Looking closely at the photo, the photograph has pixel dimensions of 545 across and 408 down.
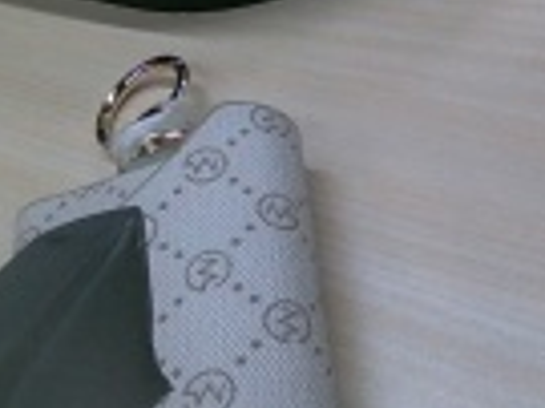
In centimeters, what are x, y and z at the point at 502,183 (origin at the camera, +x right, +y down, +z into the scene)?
(4.8, -0.4, 17.7)

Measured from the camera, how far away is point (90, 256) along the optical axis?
91 mm

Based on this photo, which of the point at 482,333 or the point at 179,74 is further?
the point at 179,74

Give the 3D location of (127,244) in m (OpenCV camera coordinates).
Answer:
(-0.015, 0.004, 0.097)

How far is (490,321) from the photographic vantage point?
0.529 feet

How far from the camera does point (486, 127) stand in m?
0.186

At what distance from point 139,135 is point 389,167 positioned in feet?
0.195

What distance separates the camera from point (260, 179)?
0.561 ft

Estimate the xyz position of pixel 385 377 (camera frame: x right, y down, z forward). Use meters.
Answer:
(0.022, 0.033, 0.164)

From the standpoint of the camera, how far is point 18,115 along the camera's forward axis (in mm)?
247

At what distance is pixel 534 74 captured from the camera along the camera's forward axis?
0.190m

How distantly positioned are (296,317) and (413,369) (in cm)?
2.6

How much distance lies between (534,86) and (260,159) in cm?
6.4

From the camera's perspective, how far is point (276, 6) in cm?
23.4

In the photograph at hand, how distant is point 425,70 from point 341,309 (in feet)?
0.205

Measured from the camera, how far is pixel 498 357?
0.515 feet

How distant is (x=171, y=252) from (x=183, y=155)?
2.2 centimetres

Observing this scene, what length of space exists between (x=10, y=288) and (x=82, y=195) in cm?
10.5

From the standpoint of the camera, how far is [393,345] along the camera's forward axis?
0.547 feet
